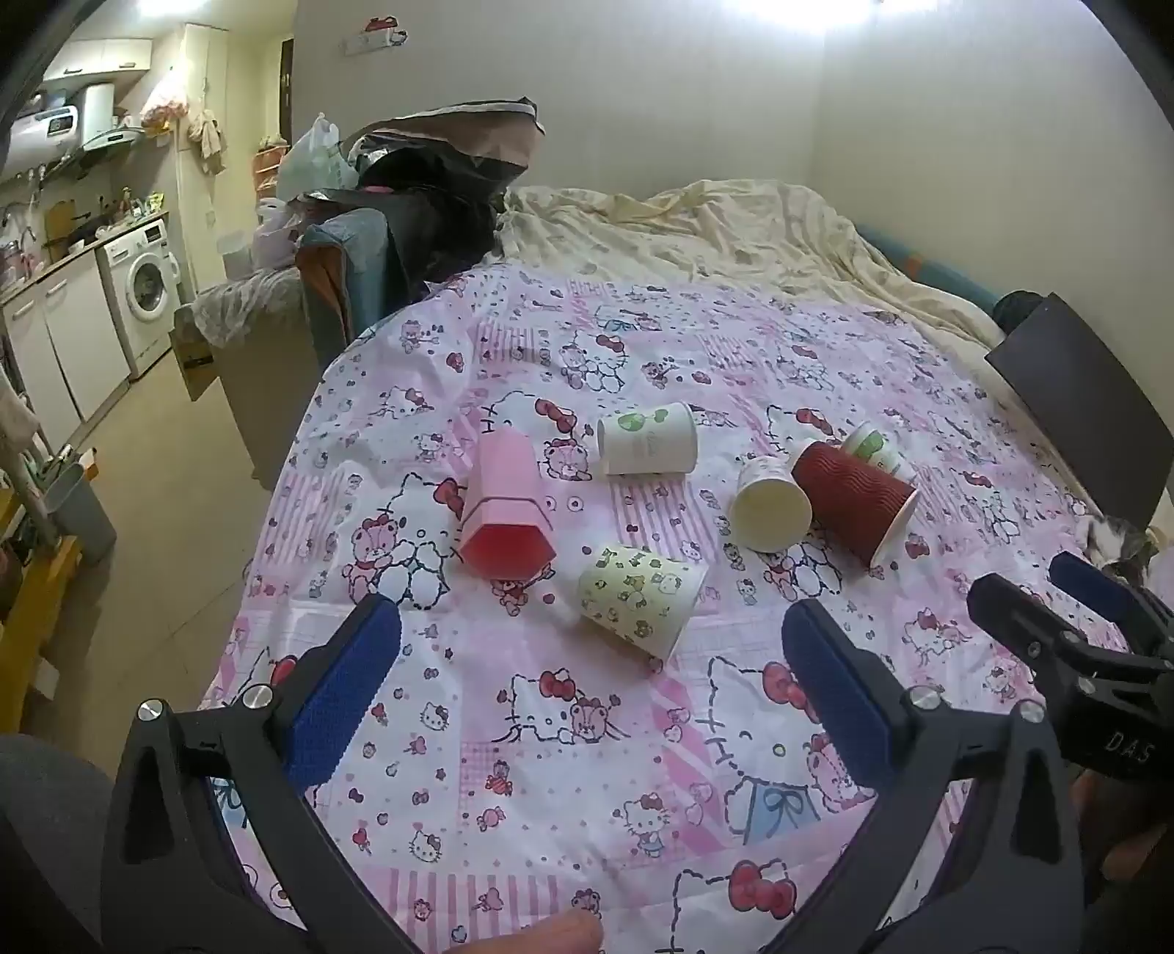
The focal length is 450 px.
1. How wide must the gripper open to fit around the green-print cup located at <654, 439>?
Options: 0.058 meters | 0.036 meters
0.058 meters
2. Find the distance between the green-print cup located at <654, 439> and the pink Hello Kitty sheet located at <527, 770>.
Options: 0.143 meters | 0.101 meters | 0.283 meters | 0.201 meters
0.283 meters
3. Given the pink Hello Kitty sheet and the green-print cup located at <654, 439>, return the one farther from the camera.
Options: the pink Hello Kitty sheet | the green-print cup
the green-print cup
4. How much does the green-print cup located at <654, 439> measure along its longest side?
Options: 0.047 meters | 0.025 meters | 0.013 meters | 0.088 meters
0.088 meters
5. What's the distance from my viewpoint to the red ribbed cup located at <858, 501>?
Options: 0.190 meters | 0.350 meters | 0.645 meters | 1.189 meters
0.350 meters
